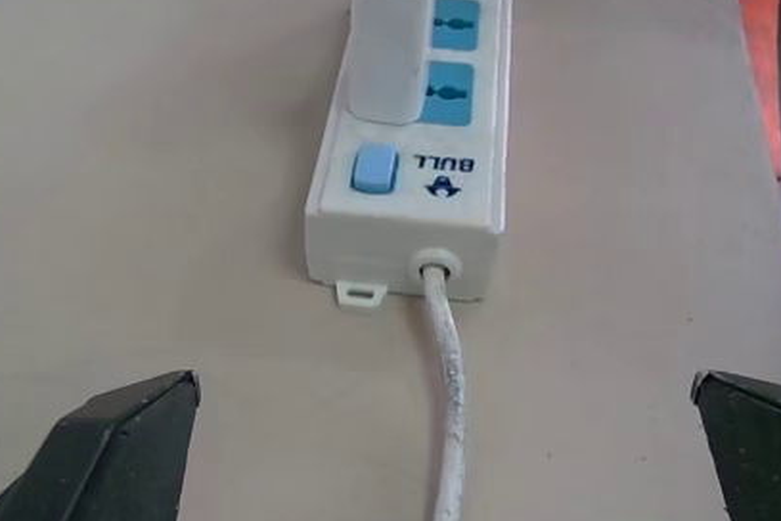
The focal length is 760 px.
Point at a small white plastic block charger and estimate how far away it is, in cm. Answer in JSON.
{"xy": [406, 179], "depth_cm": 22.2}
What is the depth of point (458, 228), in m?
0.214
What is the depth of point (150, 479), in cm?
8.4
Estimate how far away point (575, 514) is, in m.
0.203
